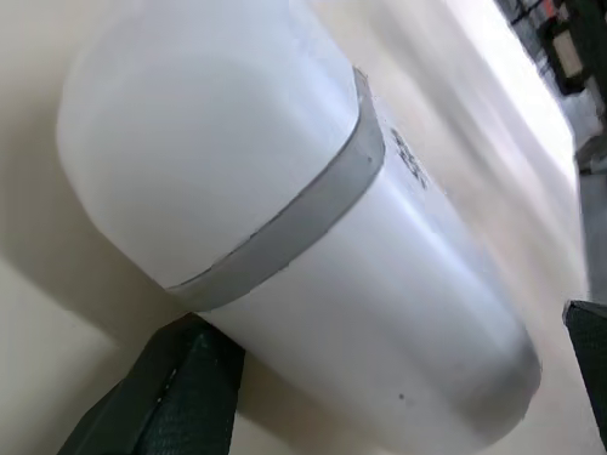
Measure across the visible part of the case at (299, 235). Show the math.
True span: about 4.0 cm
Edges: (204, 314), (407, 146)
Span in the image = sqrt((407 - 204)^2 + (314 - 146)^2) = 264 px
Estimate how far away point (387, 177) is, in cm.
6.8
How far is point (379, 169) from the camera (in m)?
0.067
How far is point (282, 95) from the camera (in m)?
0.062
